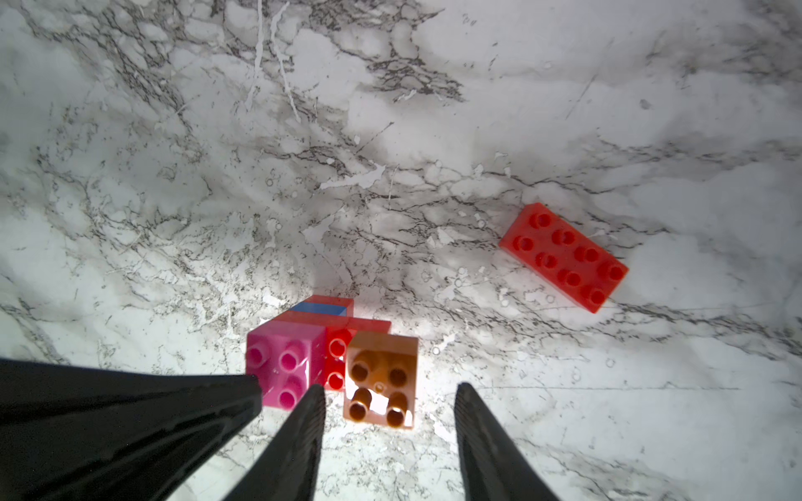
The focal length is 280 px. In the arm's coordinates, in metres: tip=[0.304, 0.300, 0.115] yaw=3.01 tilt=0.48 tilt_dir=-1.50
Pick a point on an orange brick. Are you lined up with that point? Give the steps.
Orange brick: at (381, 381)
Spot straight below the gripper: (399, 368)
Gap right in the picture ≈ -0.007 m
Gap up in the picture ≈ -0.005 m
Picture right, in the arm's axes = (cos(yaw), sin(yaw)) = (cos(3.01), sin(3.01)) = (-0.991, 0.131)
Picture up, in the arm's axes = (-sin(yaw), cos(yaw)) = (-0.131, -0.991)
Move = gap right × picture right + gap up × picture up = -0.007 × (-0.991, 0.131) + (-0.005) × (-0.131, -0.991) = (0.008, 0.004) m
Target = tip + move = (0.304, 0.300) + (0.008, 0.004) = (0.312, 0.304) m
Distance to move = √(0.008² + 0.004²) = 0.009 m
Lined up (within 0.02 m)? 0.009 < 0.02, so yes
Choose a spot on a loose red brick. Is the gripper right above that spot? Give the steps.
Loose red brick: at (564, 256)
Spot straight below the gripper: (399, 368)
Gap right in the picture ≈ 0.094 m
Gap up in the picture ≈ 0.046 m
Picture right, in the arm's axes = (cos(yaw), sin(yaw)) = (cos(3.01), sin(3.01)) = (-0.991, 0.131)
Picture up, in the arm's axes = (-sin(yaw), cos(yaw)) = (-0.131, -0.991)
Move = gap right × picture right + gap up × picture up = 0.094 × (-0.991, 0.131) + 0.046 × (-0.131, -0.991) = (-0.099, -0.033) m
Target = tip + move = (0.304, 0.300) + (-0.099, -0.033) = (0.205, 0.267) m
Distance to move = √((-0.099)² + (-0.033)²) = 0.104 m
Lined up (within 0.02 m)? 0.104 ≥ 0.02, so no
